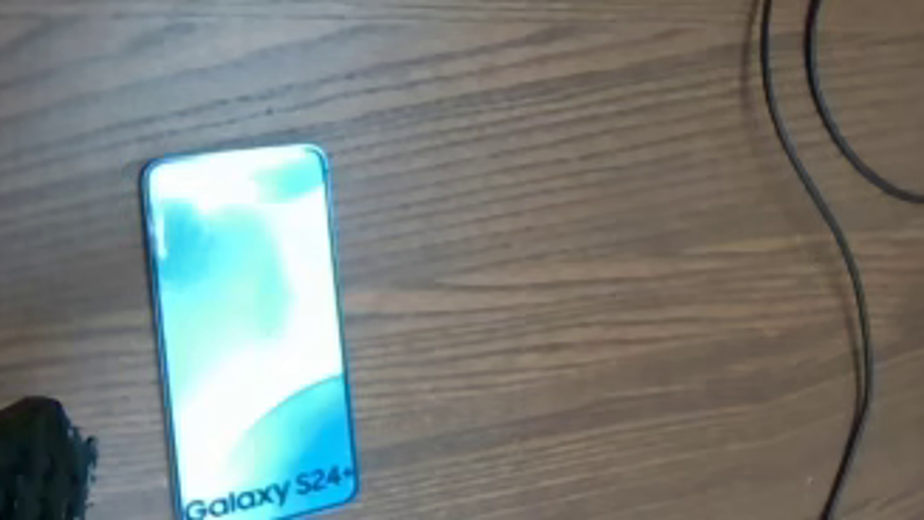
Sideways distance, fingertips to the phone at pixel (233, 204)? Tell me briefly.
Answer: 0.123 m to the left or so.
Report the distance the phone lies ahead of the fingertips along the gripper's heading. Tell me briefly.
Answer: Still 0.258 m.
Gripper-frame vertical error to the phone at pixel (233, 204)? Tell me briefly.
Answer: The gripper should go 0.126 m down.
